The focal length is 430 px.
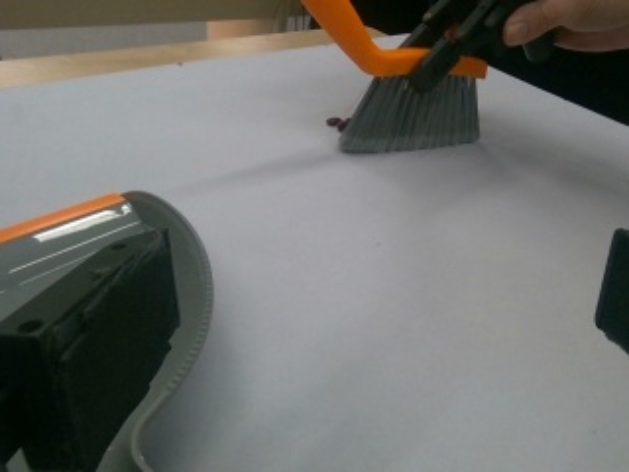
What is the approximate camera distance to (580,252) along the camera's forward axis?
11.29 inches

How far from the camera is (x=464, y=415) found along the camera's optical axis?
7.19 inches

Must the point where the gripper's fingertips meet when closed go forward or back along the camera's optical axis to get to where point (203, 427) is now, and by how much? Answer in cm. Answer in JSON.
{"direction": "forward", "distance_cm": 5.5}

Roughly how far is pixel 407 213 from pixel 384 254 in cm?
5.0

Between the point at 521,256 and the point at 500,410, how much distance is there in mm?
121

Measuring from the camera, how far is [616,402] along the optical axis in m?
0.197

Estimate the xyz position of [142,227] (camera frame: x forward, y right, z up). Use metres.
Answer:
(0.232, -0.091, 0.005)

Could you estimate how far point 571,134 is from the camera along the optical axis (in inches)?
17.75

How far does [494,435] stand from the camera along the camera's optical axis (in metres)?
0.177

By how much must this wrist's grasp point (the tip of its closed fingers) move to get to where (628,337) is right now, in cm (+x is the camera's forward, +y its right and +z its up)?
(-2.9, 4.6, -1.8)

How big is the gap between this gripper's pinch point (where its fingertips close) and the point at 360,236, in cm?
15.4

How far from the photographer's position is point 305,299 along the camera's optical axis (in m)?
0.220

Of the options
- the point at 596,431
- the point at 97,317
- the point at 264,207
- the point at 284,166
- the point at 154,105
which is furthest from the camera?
the point at 154,105

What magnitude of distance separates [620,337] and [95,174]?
0.922ft

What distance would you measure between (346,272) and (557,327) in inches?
4.79

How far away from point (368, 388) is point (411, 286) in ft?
0.234

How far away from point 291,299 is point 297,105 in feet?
0.763

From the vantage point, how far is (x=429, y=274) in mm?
248

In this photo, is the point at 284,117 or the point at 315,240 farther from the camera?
the point at 284,117

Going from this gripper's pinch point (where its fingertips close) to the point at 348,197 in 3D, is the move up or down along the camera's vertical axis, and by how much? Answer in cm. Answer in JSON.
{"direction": "up", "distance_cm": 2.8}

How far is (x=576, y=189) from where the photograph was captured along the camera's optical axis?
14.00 inches

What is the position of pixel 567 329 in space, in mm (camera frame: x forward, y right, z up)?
(229, 142, -52)

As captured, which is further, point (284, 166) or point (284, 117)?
point (284, 117)

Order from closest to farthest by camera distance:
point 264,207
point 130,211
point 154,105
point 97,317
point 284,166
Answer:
1. point 97,317
2. point 130,211
3. point 264,207
4. point 284,166
5. point 154,105

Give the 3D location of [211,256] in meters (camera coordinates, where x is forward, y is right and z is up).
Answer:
(0.234, -0.055, -0.011)

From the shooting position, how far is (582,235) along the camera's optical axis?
30.3 cm
